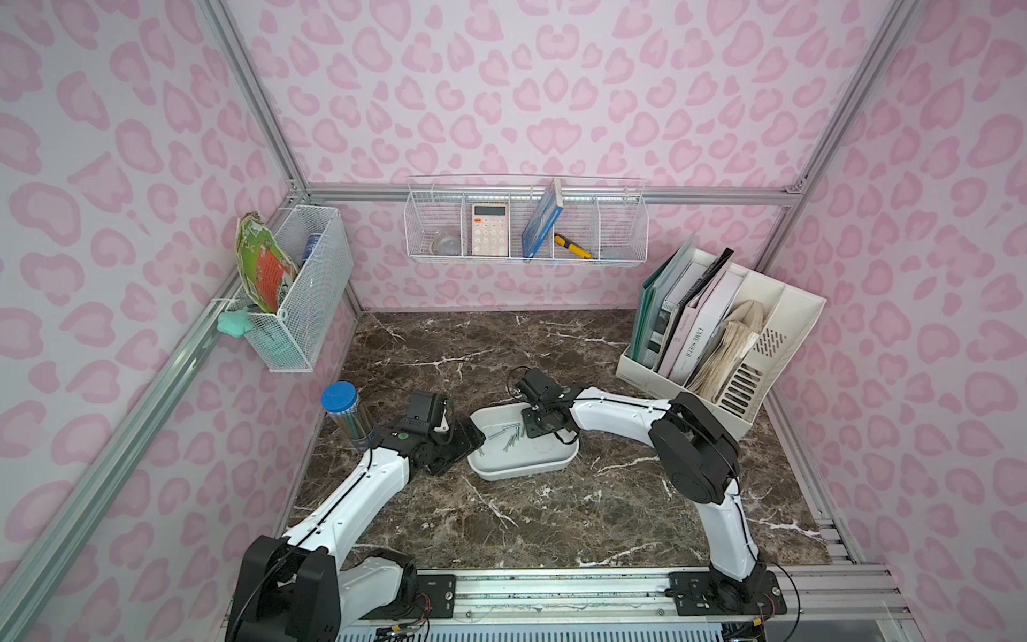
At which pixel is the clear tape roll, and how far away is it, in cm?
(442, 245), 95.9 cm
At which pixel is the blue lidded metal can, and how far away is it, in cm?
(344, 404), 78.9 cm
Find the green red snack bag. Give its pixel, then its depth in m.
(265, 264), 0.769 m
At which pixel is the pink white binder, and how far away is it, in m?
(703, 309), 0.862 m
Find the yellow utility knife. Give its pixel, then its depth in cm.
(575, 248), 99.4 cm
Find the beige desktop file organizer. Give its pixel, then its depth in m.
(714, 330), 0.877 m
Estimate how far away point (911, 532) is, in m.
0.737
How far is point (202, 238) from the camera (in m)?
0.699
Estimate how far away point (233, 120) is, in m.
0.768
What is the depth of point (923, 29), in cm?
69.4
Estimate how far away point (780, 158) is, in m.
0.925
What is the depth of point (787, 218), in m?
1.010
